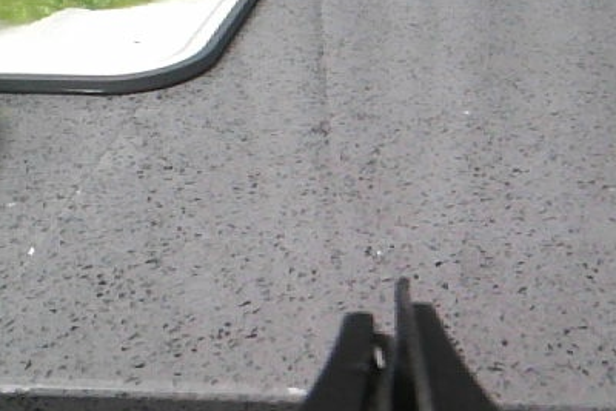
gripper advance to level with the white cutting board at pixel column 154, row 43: 29.4 cm
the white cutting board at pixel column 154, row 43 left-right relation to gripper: Left
